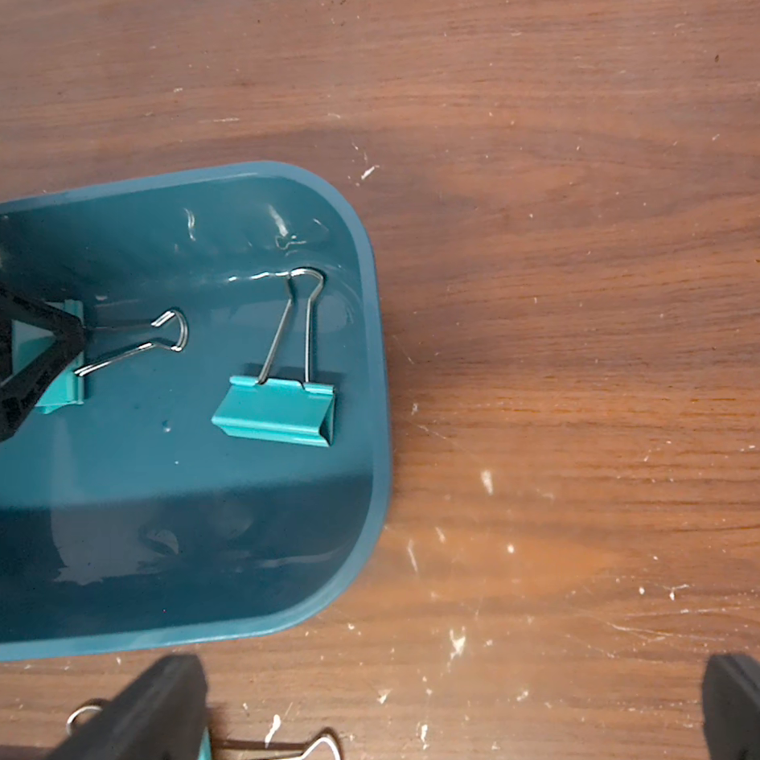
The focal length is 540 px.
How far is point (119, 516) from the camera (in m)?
0.265
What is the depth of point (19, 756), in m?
0.249
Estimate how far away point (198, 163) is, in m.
0.309
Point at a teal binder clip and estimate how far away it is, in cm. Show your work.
Position in the image: (280, 411)
Endpoints: (270, 440), (290, 270)
Apparent size = sqrt((290 - 270)^2 + (440 - 270)^2) = 171 px
Physical size ≈ 8.4 cm
Distance from the camera = focal length * physical size / apparent size = 540 * 8.4 / 171 = 26.5 cm
